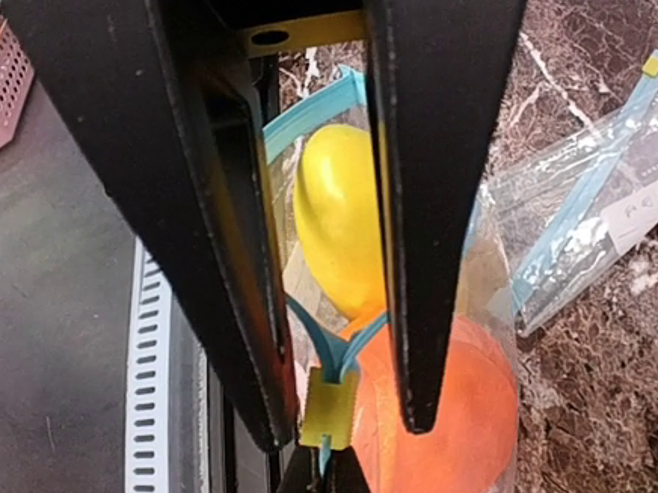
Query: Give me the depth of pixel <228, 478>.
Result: 274 mm
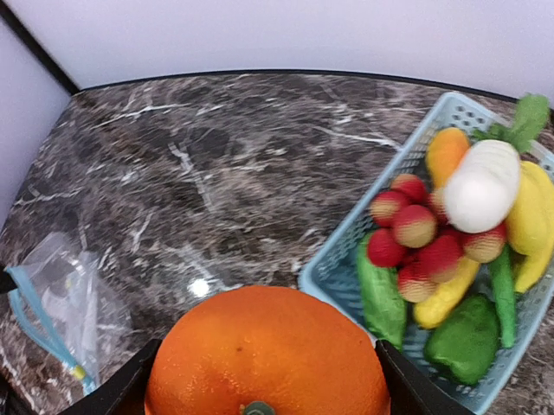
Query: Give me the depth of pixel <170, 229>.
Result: 400 mm
